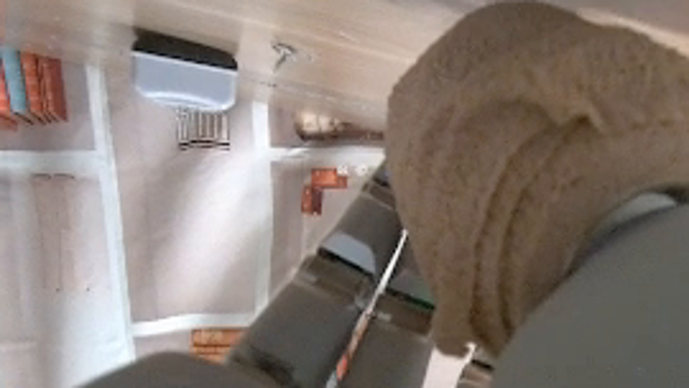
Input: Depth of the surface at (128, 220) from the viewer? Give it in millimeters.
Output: 819 mm.
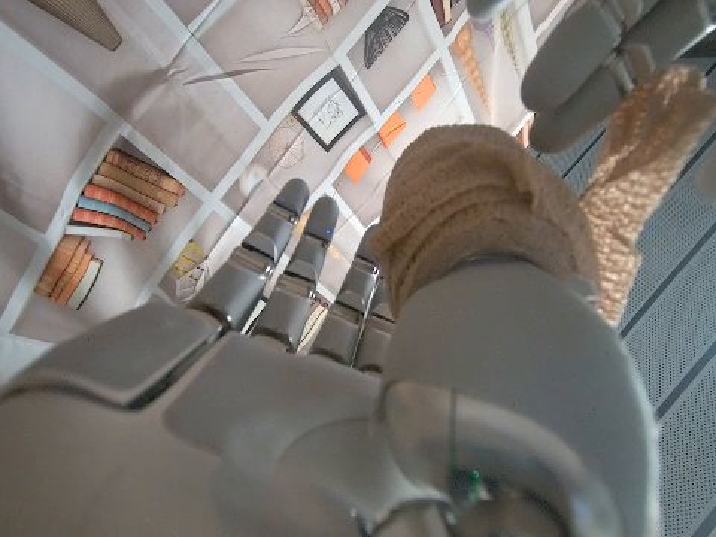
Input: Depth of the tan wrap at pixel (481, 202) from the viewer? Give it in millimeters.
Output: 79 mm.
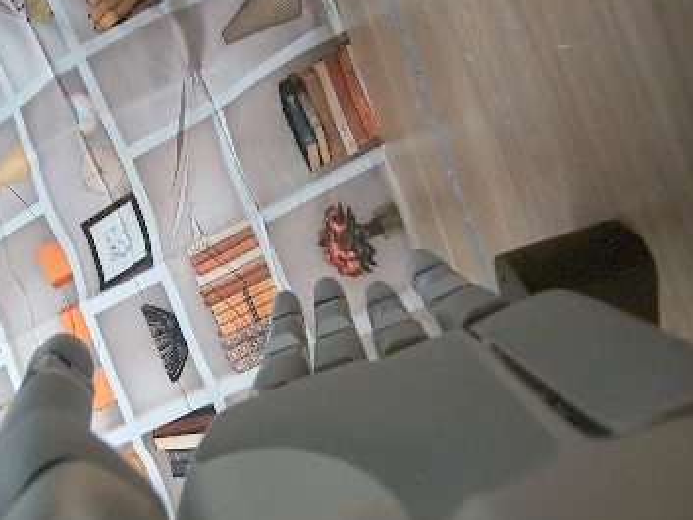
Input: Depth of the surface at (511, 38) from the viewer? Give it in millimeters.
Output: 192 mm.
